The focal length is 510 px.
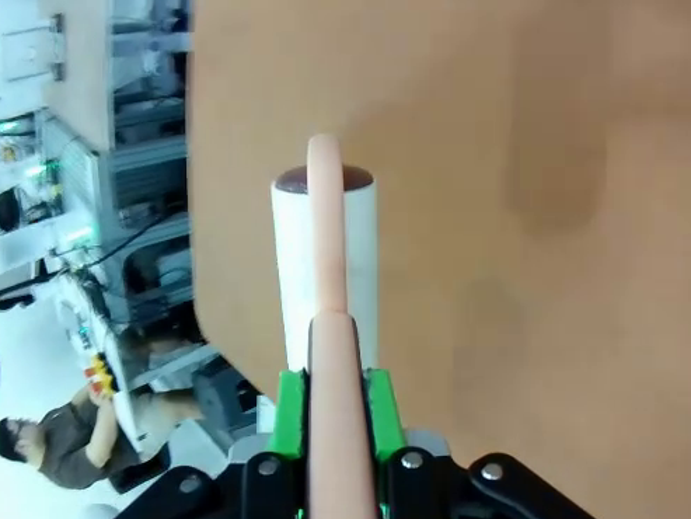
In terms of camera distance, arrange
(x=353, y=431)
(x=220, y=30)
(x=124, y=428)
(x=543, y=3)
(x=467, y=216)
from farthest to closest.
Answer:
(x=124, y=428) → (x=220, y=30) → (x=467, y=216) → (x=543, y=3) → (x=353, y=431)

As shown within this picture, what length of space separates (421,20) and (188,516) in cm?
32.8

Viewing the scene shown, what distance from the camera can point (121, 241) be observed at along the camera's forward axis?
152.7cm

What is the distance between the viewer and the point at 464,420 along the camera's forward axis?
39.0 cm

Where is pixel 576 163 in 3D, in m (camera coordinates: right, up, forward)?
(0.135, 0.057, 0.273)

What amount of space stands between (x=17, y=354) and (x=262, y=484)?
3835mm

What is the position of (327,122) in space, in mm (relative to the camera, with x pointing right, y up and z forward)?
(-15, 115, 418)

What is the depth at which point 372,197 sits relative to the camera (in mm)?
193

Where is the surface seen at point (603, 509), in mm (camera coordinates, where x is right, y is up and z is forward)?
(190, -180, 306)

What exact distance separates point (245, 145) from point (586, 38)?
364 millimetres

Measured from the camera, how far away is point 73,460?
77.38 inches

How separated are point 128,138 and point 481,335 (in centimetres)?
147.2

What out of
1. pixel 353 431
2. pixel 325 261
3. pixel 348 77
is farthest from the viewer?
pixel 348 77

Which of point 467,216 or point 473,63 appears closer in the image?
point 473,63

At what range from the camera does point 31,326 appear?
327.1 centimetres

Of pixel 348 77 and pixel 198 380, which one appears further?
pixel 198 380

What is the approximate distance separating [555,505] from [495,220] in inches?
9.89

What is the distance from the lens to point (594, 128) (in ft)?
0.846

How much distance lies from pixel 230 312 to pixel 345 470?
0.553m

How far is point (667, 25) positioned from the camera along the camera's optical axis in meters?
0.208

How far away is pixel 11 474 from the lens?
2.325m

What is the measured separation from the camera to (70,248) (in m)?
1.464

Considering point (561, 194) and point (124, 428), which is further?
point (124, 428)
